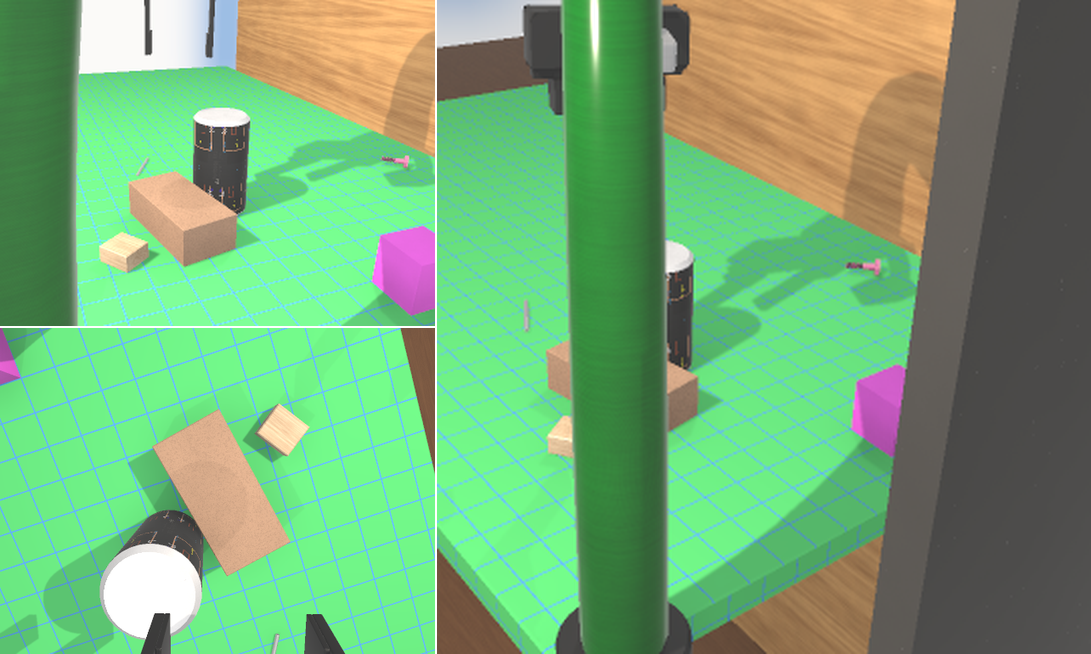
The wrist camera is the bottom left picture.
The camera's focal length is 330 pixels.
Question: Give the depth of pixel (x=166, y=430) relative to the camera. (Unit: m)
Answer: Roughly 0.316 m.

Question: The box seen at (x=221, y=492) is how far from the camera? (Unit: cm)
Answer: It's roughly 28.3 cm from the lens.

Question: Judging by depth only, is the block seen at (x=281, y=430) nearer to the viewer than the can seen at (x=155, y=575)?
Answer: nope

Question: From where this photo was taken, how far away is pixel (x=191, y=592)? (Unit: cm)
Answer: Approximately 21.0 cm.

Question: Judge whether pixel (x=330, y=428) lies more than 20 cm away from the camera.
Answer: yep

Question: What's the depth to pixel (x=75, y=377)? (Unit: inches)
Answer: Looks like 12.1 in.

